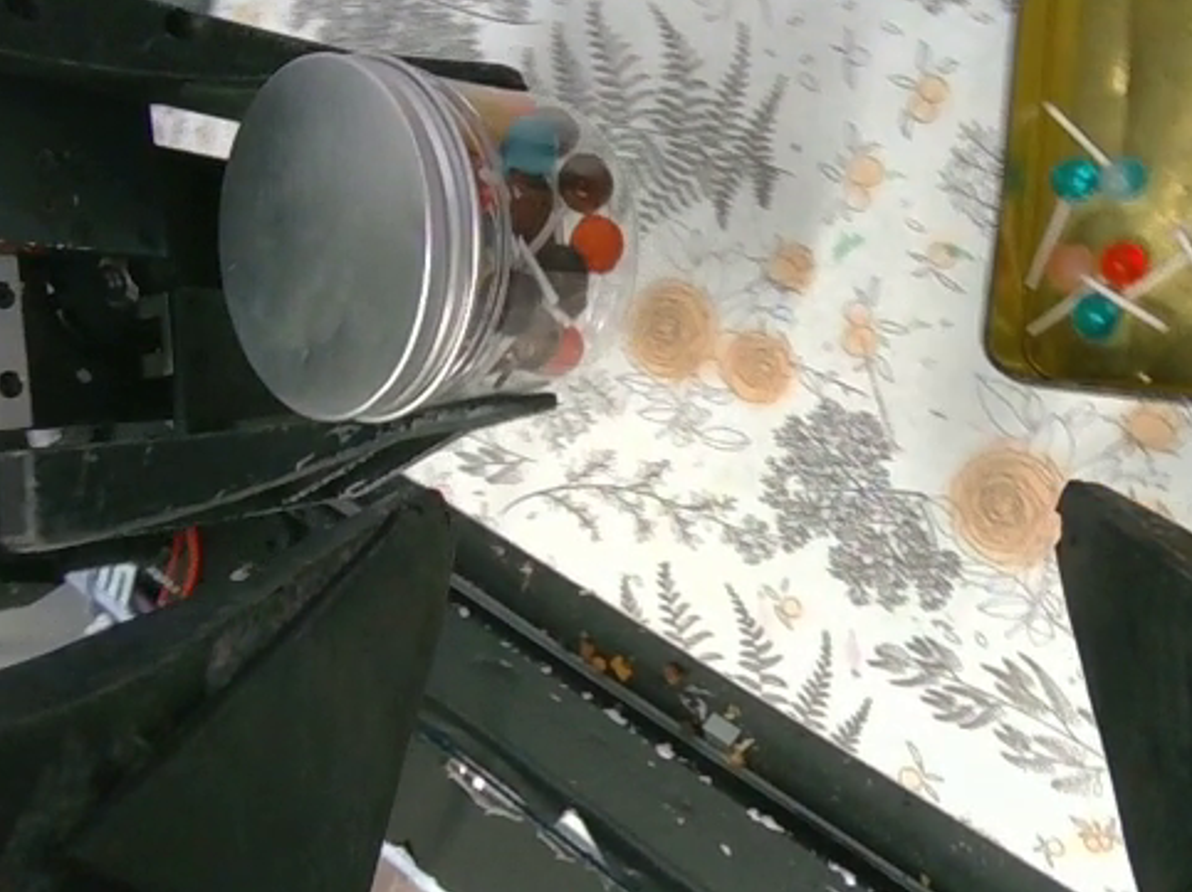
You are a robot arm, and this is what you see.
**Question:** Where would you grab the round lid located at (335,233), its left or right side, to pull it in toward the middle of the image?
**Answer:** right

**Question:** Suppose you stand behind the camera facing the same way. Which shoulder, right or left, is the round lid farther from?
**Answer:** right

